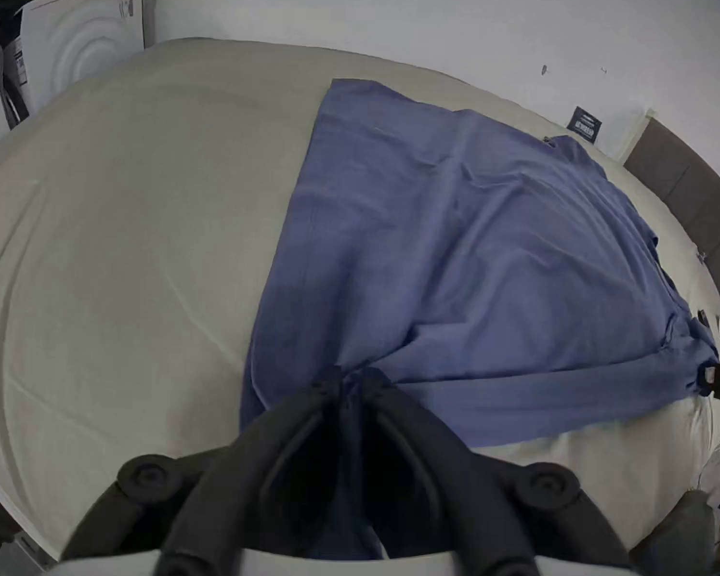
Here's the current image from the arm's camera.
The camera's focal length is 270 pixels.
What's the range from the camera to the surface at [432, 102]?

402 millimeters

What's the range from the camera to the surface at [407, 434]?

71 millimeters

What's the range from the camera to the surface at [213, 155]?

198 millimeters

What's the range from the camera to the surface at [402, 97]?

328 millimeters

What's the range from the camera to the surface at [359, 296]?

161 millimeters

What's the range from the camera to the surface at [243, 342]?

137 millimeters

